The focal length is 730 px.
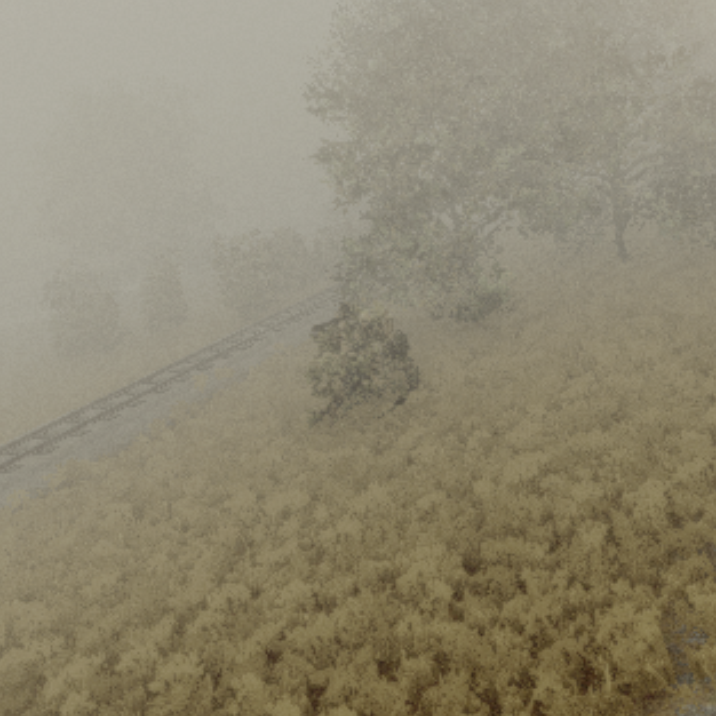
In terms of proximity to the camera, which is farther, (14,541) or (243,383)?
(243,383)

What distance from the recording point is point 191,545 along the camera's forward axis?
50.0 feet

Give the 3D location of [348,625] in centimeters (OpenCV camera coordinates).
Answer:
(-1, 369, 1133)

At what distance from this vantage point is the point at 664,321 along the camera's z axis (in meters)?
19.9

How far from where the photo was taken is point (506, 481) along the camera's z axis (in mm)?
13606

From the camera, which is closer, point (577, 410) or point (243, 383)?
point (577, 410)

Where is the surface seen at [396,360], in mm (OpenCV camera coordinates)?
(1108, -40, 19351)

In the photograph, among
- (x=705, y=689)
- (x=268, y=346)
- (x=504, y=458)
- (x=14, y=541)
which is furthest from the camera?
(x=268, y=346)

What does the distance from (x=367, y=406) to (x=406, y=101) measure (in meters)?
9.38

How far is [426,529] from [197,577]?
3846 millimetres

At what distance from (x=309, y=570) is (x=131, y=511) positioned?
17.6 feet

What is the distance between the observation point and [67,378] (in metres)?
34.7

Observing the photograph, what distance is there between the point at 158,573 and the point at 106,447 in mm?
8691

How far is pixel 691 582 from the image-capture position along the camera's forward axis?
9720 mm

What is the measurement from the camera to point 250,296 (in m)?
35.0

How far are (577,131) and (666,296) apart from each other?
590 cm

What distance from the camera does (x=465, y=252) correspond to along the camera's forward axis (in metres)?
23.3

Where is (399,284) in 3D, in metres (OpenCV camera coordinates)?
(1.57, -2.72, 26.22)

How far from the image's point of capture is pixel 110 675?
12.7 metres

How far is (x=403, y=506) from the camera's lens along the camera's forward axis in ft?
47.8

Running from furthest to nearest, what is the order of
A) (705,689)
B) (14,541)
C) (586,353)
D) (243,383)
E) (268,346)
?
(268,346), (243,383), (586,353), (14,541), (705,689)

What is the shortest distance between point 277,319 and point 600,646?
25358mm

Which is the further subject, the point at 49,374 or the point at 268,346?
the point at 49,374
